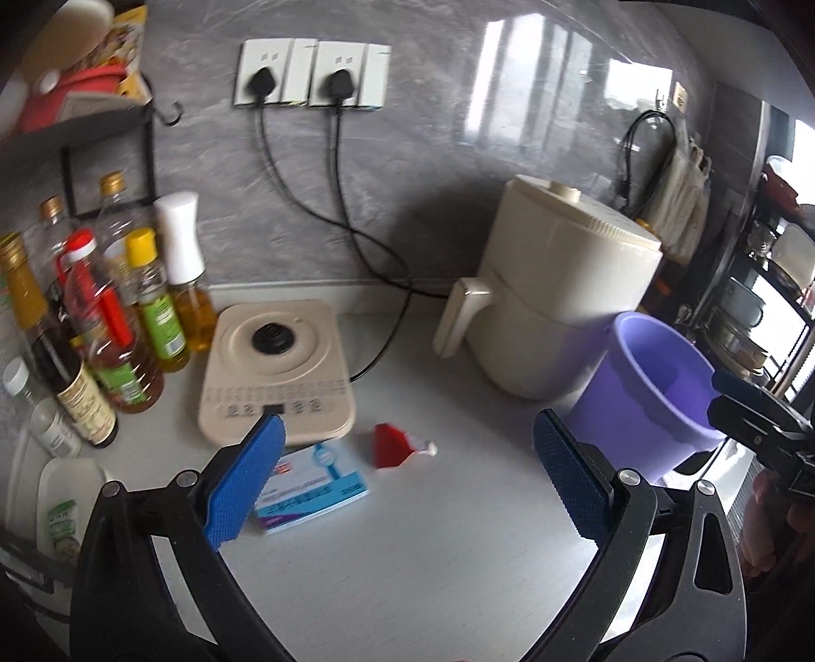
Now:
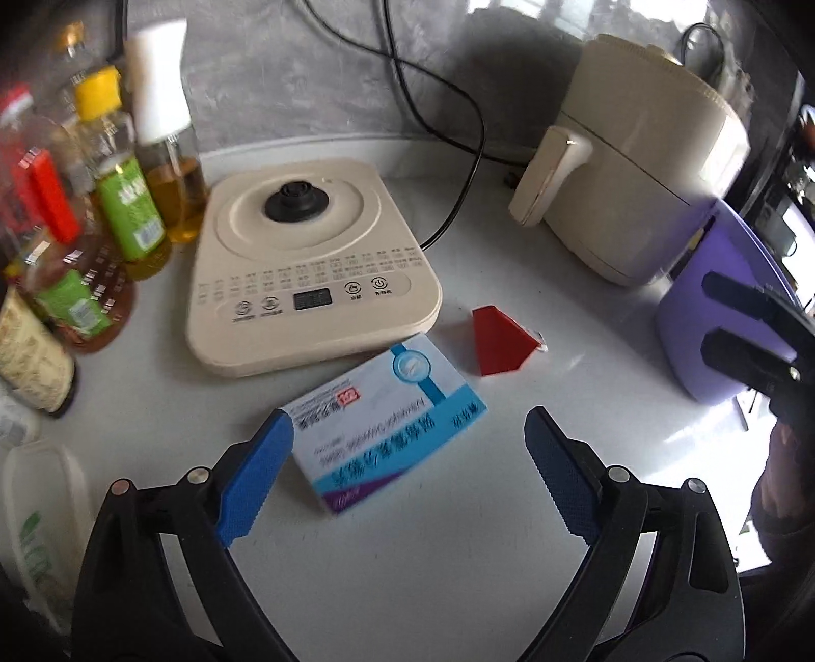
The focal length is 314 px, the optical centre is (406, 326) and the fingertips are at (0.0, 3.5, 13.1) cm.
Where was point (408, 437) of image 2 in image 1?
[313, 496]
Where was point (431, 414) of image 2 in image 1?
[329, 485]
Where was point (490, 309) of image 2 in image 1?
[385, 425]
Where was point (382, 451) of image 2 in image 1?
[297, 500]
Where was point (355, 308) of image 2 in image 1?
[297, 418]
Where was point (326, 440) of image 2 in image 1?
[268, 489]
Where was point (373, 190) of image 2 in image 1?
[328, 330]
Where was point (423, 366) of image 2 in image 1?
[331, 458]
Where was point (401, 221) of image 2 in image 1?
[341, 358]
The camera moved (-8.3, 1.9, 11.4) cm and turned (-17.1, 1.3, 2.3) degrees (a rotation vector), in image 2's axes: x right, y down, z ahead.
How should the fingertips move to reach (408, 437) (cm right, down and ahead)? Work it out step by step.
In image 1: (313, 496)
Lens distortion: too large to triangulate
Estimated depth ≈ 15.4 cm
Right of the camera ≈ 0.1 cm
Down from the camera ≈ 5.7 cm
From the fingertips = (right, down, depth) − fingertips = (0.1, 5.7, 15.4) − (0.0, 3.5, 13.1) = (0.1, 2.2, 2.3) cm
If I closed now, would that point be between the fingertips? no
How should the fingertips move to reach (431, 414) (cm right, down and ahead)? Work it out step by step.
In image 1: (329, 485)
Lens distortion: too large to triangulate
Estimated depth ≈ 16.3 cm
Right of the camera = (x − centre x) × depth / focal length = (431 − 406) × 16.3 / 314 = 1.3 cm
Down from the camera = (y − centre y) × depth / focal length = (414 − 326) × 16.3 / 314 = 4.6 cm
From the fingertips = (right, down, depth) − fingertips = (1.3, 4.6, 16.3) − (0.0, 3.5, 13.1) = (1.3, 1.1, 3.2) cm
If I closed now, would that point be between the fingertips? no
